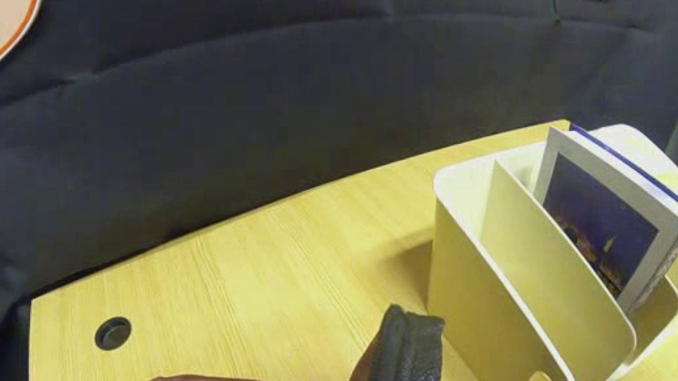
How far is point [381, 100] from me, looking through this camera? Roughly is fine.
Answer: 60 cm
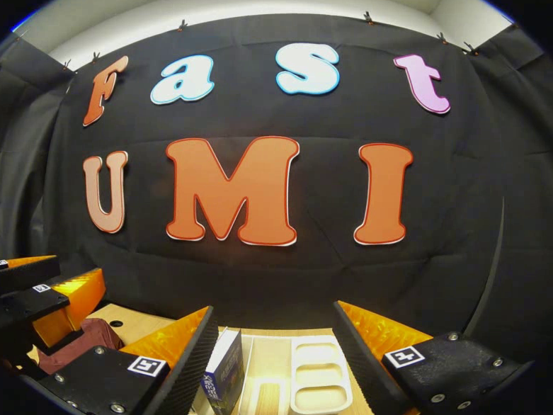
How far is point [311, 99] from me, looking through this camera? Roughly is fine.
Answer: 54 cm
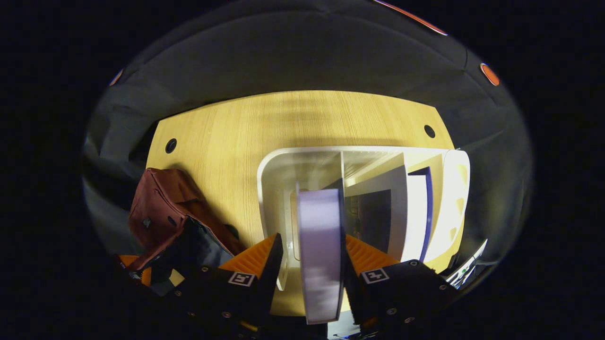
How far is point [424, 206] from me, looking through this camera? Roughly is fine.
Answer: 9 cm
